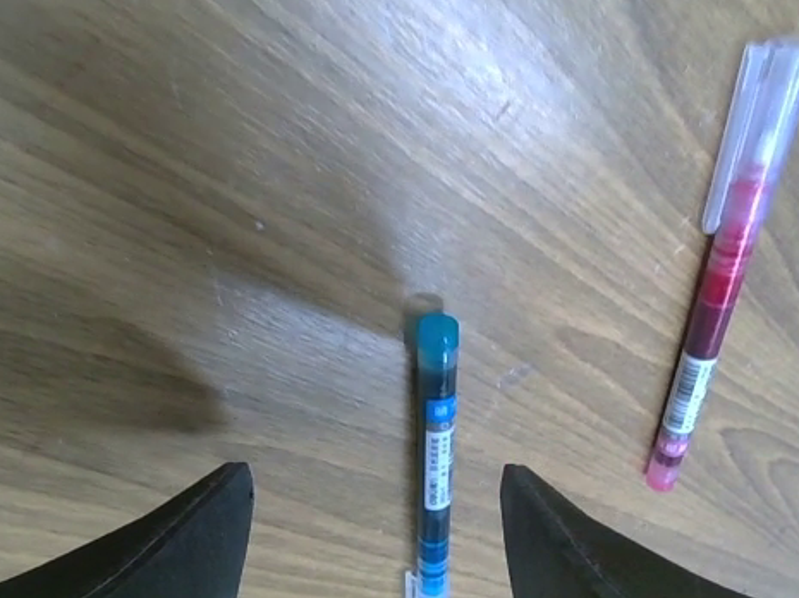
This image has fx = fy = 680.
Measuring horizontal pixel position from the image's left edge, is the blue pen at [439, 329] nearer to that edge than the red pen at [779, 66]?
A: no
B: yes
B
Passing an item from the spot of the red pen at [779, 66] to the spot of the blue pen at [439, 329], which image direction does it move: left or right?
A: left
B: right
A
